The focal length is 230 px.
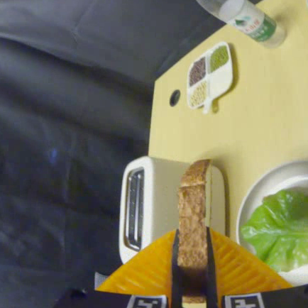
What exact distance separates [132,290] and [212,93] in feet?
1.605

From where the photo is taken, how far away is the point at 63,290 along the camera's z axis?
29.38 inches

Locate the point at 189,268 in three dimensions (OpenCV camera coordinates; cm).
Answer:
(1.5, 6.7, 10.5)

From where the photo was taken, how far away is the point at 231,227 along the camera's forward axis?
15.24 inches

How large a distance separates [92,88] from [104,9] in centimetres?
36.6

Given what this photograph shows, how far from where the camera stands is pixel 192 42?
0.716 metres

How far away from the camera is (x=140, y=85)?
0.947 m

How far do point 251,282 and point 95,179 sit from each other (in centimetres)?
83.7

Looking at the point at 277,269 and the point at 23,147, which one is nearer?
the point at 277,269

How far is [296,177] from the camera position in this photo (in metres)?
0.286

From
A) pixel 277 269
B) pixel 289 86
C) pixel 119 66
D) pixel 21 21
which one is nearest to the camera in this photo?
pixel 277 269

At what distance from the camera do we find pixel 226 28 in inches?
20.75

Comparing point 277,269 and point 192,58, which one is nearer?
point 277,269

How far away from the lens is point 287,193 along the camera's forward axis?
27.3cm

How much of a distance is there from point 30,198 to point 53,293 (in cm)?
46.6

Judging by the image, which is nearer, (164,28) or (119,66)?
(164,28)

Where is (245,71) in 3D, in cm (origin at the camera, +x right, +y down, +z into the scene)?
(19.0, -20.2, 43.7)

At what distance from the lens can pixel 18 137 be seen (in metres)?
0.762

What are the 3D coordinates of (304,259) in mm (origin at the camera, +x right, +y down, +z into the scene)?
(187, 166, 229)

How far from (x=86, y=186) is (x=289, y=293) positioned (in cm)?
85.5

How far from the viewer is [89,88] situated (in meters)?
0.874

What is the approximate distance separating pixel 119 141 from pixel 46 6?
659mm

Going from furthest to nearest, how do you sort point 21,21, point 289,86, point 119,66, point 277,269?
point 119,66 → point 21,21 → point 289,86 → point 277,269
